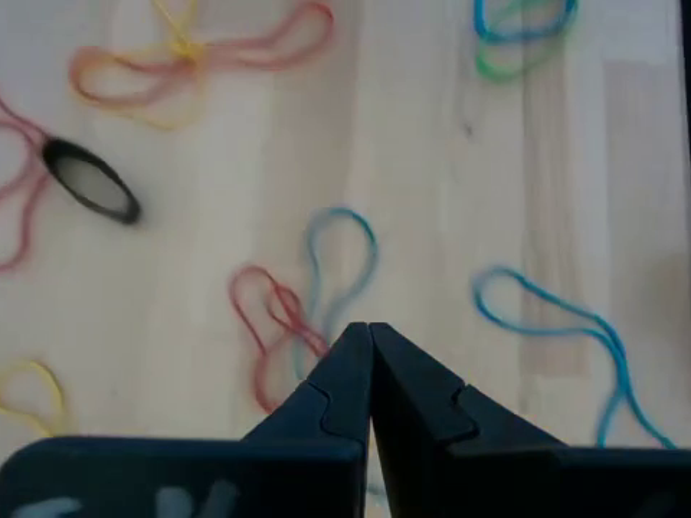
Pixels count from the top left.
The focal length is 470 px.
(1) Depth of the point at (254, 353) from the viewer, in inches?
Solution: Around 8.9 inches.
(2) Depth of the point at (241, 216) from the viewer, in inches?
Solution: Maybe 9.5 inches.
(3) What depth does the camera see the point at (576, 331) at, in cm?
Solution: That's 24.4 centimeters.
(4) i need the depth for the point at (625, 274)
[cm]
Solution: Its depth is about 25.3 centimeters.
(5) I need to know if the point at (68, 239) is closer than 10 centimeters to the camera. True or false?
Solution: False
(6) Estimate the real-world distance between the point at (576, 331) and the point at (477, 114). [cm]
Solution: The distance is about 12.7 centimeters.
